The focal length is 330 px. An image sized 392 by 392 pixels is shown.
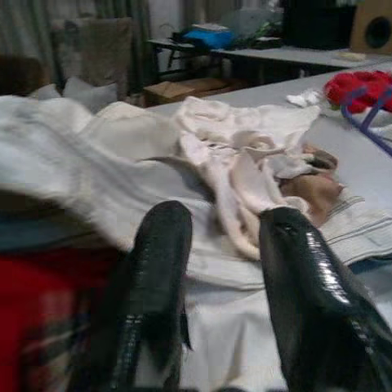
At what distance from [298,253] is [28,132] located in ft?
0.47

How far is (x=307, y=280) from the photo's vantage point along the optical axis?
2.56 inches

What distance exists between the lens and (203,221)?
268mm

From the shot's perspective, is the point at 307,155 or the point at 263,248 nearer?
the point at 263,248

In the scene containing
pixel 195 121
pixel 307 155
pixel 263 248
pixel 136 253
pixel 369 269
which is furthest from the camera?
pixel 195 121

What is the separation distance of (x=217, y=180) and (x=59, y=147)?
0.500 ft

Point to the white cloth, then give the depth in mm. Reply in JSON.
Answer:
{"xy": [97, 163], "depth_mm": 203}

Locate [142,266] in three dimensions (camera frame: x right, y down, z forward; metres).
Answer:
(-0.010, 0.014, 0.066)

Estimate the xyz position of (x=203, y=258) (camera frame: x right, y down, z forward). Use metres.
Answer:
(0.005, 0.043, 0.231)

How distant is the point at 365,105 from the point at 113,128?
0.48 meters

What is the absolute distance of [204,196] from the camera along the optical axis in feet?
0.96

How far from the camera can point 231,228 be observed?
0.26 m

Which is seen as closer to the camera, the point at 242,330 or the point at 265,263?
the point at 265,263

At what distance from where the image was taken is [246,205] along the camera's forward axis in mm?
288

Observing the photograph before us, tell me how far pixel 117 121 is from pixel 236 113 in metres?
0.39

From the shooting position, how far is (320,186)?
335 mm

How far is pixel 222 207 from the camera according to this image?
0.27 metres

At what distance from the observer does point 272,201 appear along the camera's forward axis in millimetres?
302
